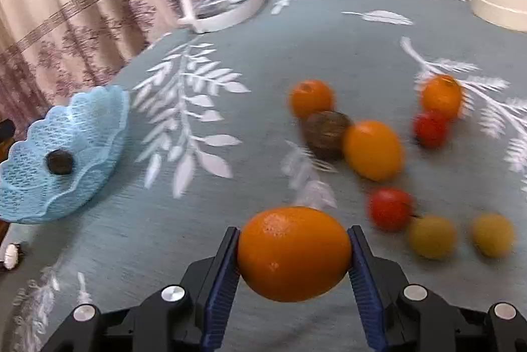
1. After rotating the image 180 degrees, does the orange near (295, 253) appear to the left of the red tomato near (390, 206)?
No
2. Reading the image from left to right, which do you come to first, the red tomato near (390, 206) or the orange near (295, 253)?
The orange
